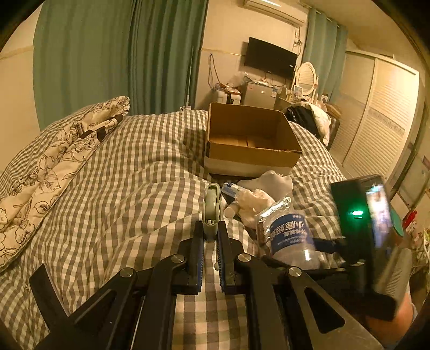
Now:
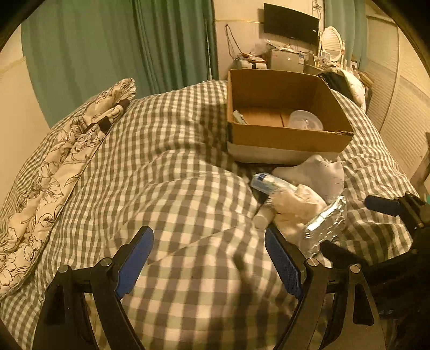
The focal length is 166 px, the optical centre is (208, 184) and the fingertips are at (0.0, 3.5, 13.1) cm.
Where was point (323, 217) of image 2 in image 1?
[272, 210]
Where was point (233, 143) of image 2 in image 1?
[208, 157]
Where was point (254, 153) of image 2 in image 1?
[224, 166]
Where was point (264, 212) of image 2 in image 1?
[231, 206]
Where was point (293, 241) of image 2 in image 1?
[252, 226]
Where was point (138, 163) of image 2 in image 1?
[132, 168]
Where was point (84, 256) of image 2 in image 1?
[79, 241]
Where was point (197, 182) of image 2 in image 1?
[185, 183]
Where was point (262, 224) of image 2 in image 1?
[231, 214]
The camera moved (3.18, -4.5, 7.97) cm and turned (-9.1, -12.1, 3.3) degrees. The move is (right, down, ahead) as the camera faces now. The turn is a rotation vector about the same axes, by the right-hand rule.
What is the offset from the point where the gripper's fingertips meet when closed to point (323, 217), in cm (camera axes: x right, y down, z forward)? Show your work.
Match in image 1: (272, 210)
Lens distortion: too large to triangulate
Depth ≈ 14.5 cm
Right of the camera ≈ 12.4 cm
Down from the camera ≈ 3.7 cm
From the fingertips = (right, down, depth) - fingertips = (12.4, 3.7, 14.5) - (0.0, 3.5, 13.1) = (12.4, 0.2, 1.4) cm
Between the fingers? no
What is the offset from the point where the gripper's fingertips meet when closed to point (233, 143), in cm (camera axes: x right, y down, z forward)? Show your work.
Match in image 1: (208, 157)
Lens distortion: too large to triangulate
Depth ≈ 24.3 cm
Right of the camera ≈ 3.7 cm
Down from the camera ≈ -6.2 cm
From the fingertips = (right, down, depth) - fingertips = (3.7, -6.2, 24.3) - (0.0, 3.5, 13.1) = (3.7, -9.7, 11.2) cm
Between the fingers? no
